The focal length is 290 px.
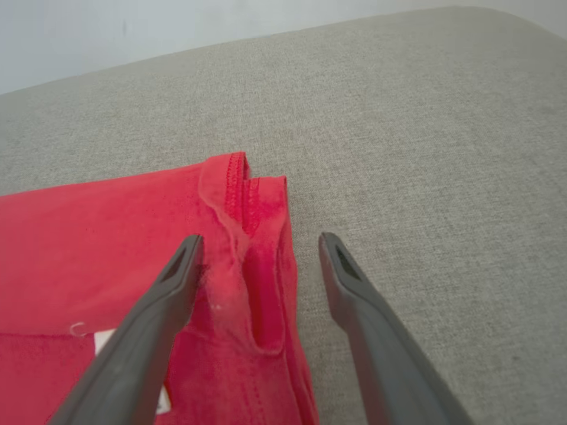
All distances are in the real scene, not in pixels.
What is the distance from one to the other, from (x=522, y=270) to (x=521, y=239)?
1.6 centimetres

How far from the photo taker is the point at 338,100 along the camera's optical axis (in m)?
0.203

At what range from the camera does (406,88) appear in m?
0.207

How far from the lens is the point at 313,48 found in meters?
0.270

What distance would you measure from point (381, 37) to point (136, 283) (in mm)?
288

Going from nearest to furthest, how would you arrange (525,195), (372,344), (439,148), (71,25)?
(372,344) → (525,195) → (439,148) → (71,25)

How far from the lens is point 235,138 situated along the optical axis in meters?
0.186

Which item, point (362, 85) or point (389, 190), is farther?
point (362, 85)

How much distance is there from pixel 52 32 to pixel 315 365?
587mm

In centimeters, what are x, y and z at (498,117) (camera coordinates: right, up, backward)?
(12.9, 5.7, -17.9)

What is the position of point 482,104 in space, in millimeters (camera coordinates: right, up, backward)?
(125, 68, -188)

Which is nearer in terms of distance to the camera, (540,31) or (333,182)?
(333,182)

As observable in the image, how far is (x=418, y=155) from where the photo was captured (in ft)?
0.534

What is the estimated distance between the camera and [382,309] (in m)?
0.076

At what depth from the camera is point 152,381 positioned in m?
0.063

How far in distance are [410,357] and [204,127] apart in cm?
18.2

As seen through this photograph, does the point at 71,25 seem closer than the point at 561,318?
No

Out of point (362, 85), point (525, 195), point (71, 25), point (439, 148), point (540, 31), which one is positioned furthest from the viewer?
point (71, 25)

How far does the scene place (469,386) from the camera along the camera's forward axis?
0.094 meters

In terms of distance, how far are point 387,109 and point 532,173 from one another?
8.6cm

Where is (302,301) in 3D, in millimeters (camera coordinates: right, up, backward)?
(8, -37, -118)

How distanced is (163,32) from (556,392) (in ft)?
1.855

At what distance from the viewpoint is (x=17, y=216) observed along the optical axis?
0.509 ft
